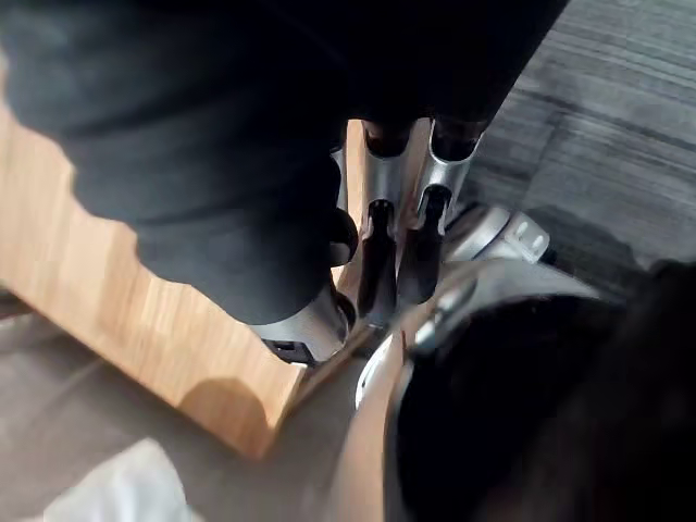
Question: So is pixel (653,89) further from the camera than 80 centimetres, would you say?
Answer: No.

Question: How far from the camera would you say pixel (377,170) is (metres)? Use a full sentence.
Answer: The estimated depth of pixel (377,170) from the camera is 0.103 metres.

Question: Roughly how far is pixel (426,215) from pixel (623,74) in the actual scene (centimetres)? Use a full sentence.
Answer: The Euclidean distance from pixel (426,215) to pixel (623,74) measures 58.4 centimetres.

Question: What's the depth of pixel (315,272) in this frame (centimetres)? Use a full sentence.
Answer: Pixel (315,272) is at a depth of 7.4 centimetres.

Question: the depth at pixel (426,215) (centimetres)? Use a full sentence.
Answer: Pixel (426,215) appears at a camera distance of 10.5 centimetres.

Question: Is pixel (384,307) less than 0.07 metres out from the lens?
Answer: No.

